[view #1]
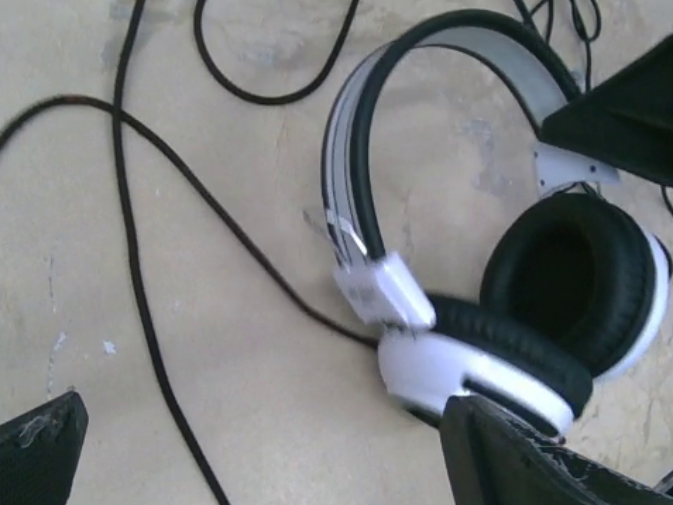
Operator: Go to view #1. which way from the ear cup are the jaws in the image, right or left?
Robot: left
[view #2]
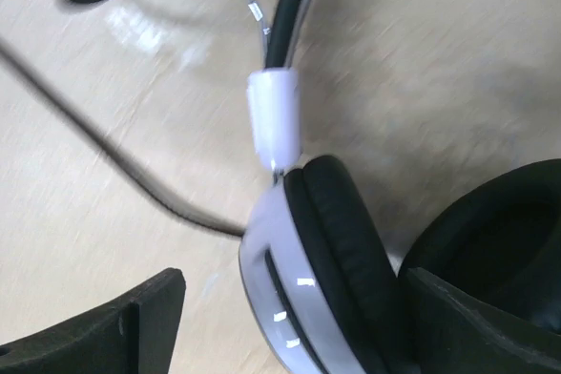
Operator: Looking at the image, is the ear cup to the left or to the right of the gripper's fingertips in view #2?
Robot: right
